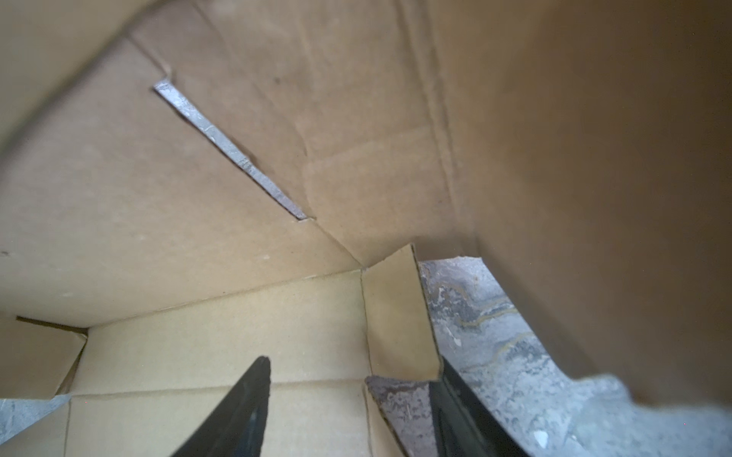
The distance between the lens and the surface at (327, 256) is 4.8 in.
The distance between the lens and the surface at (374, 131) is 2.5 in.
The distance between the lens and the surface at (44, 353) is 7.9 in.
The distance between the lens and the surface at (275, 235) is 4.2 in.
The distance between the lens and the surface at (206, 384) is 6.3 in.
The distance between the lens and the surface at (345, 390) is 4.9 in.
